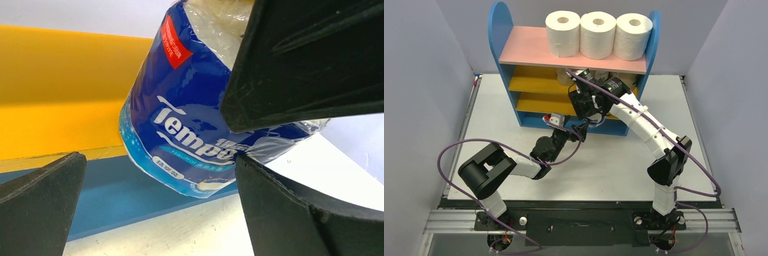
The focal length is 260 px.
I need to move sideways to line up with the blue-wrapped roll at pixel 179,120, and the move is 1 centimeter to the right.
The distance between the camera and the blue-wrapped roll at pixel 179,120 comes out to 13 centimeters.
